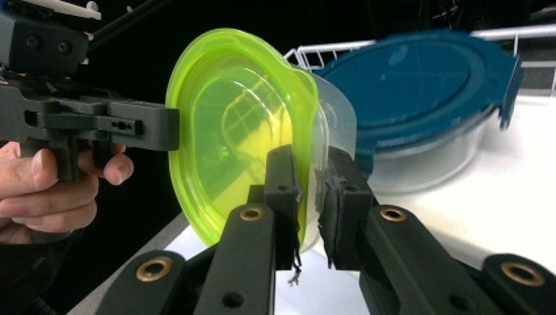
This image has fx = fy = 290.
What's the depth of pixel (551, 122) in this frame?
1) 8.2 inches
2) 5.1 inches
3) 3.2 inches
1

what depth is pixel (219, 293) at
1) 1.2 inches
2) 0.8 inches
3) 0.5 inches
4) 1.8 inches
4

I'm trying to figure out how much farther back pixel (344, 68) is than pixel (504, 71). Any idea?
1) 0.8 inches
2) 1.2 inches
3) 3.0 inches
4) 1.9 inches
3

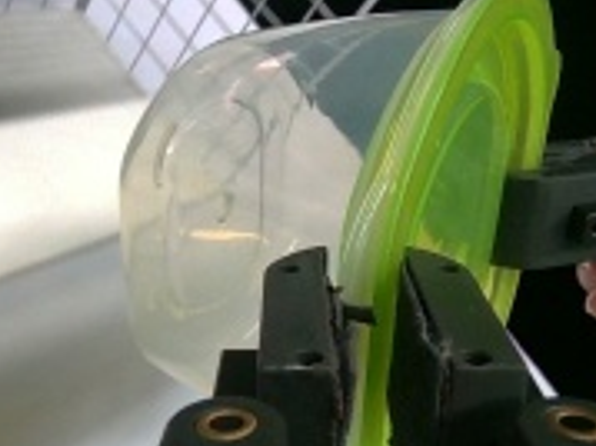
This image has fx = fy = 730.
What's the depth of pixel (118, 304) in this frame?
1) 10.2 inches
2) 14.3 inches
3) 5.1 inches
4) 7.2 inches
2

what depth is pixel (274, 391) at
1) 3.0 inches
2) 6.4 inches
1

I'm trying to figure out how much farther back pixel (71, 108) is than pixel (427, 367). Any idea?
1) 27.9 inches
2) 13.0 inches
2

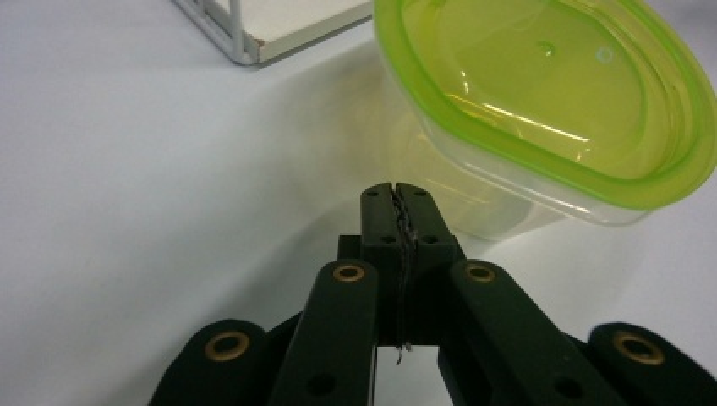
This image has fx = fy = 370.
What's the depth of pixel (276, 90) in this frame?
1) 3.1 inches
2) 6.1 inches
2

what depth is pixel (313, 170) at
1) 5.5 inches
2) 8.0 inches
1

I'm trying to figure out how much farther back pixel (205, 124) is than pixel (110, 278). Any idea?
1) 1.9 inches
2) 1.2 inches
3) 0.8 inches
2

